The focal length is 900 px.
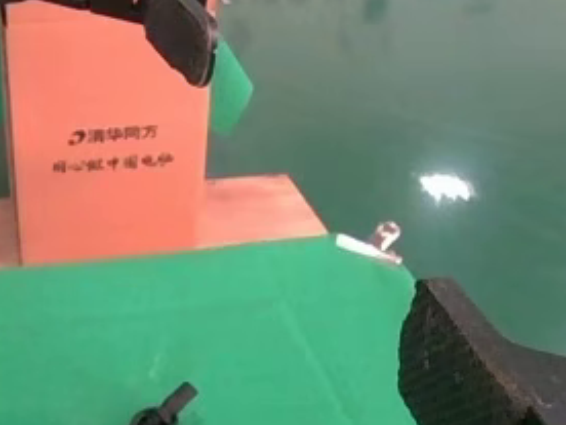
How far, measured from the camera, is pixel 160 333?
89.3 centimetres

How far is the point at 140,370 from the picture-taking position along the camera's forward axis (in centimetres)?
83.9

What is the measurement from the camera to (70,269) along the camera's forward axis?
0.97 m

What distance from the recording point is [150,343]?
87.3 cm

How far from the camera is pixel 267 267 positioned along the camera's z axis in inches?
39.81

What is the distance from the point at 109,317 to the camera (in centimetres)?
90.5

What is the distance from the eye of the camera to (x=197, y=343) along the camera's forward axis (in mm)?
882
